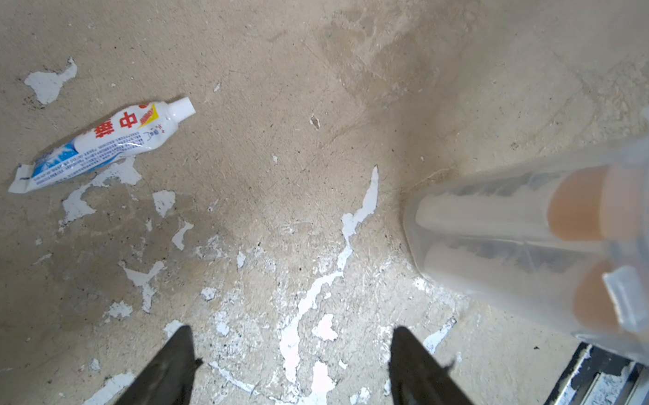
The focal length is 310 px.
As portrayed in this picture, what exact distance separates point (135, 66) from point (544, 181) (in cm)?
22.9

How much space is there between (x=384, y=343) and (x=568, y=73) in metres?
0.263

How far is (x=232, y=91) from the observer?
20.1 centimetres

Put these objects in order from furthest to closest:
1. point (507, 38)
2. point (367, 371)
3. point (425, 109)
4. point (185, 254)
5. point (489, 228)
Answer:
point (507, 38) > point (425, 109) > point (367, 371) > point (185, 254) > point (489, 228)

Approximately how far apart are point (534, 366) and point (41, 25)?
1.315 ft

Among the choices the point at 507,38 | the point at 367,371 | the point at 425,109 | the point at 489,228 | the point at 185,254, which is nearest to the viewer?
the point at 489,228

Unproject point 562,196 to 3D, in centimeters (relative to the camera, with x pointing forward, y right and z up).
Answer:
(12.7, 8.8, 0.3)

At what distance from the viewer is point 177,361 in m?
0.081

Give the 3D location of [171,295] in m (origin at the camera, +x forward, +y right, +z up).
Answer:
(0.186, -0.093, -0.053)

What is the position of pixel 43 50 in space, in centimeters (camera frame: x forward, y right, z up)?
(16.9, -17.5, 8.8)

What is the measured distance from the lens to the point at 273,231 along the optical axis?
0.205 metres

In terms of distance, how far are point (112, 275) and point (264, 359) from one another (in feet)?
0.339

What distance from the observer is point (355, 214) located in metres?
0.222

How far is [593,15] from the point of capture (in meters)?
0.296

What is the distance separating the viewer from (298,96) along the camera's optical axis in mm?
214

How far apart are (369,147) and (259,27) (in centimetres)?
11.3

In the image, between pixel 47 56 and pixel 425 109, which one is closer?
pixel 47 56

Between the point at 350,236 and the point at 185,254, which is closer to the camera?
the point at 185,254

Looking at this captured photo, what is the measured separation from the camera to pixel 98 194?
17.6cm

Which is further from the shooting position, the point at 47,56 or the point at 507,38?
the point at 507,38

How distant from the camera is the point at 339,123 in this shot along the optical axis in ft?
0.726

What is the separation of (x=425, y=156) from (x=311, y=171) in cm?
8.9

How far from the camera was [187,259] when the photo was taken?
7.45 inches
